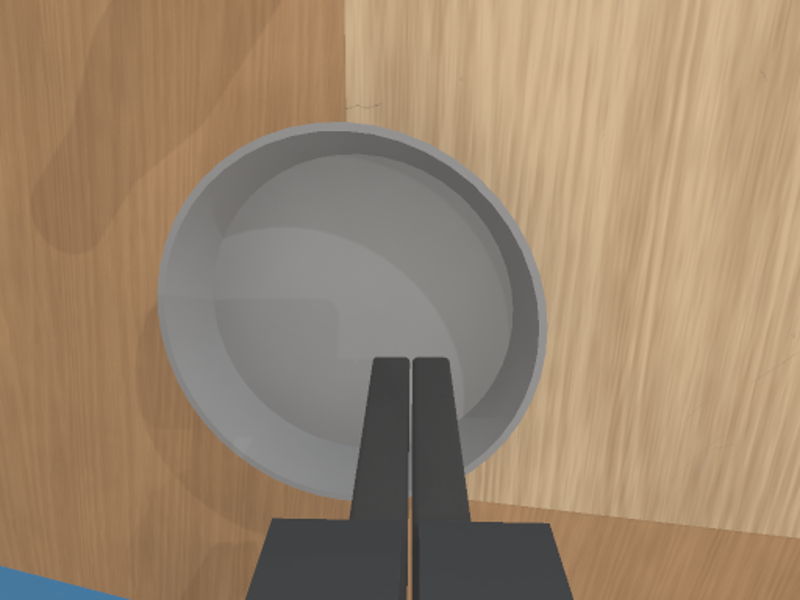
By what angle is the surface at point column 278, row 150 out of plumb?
~18 degrees
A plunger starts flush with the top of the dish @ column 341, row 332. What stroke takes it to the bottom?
~0.02 m
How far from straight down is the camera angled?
~19 degrees
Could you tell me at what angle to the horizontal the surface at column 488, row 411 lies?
~72 degrees
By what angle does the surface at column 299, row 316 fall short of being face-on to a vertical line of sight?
~0 degrees
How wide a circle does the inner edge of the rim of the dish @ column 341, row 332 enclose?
~0.14 m
